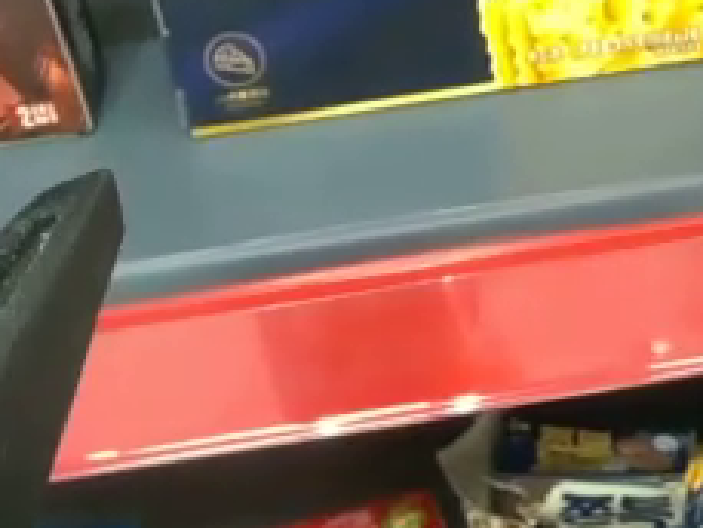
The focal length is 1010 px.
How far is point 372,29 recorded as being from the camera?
0.889 ft

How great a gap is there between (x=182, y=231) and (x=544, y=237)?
0.299 feet

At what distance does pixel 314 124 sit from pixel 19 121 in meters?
0.085

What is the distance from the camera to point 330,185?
265 mm

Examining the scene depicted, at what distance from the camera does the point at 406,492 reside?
619 mm

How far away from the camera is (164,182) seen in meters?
0.275

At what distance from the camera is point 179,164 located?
282 millimetres

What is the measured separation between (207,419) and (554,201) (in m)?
0.102

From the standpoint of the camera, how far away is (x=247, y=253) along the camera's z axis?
0.244 m

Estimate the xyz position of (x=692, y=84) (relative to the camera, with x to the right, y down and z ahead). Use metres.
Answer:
(0.099, -0.052, 0.284)

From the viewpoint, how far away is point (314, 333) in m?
0.246

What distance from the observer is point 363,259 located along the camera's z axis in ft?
0.803

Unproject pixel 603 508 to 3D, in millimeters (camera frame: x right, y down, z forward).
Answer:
(136, 130, 529)

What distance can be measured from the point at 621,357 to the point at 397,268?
0.219ft

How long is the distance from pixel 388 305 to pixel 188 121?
0.085 metres

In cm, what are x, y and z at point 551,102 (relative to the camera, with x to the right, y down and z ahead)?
(5.7, -4.6, 28.2)

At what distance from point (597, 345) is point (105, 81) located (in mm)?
173

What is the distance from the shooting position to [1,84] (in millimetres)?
288
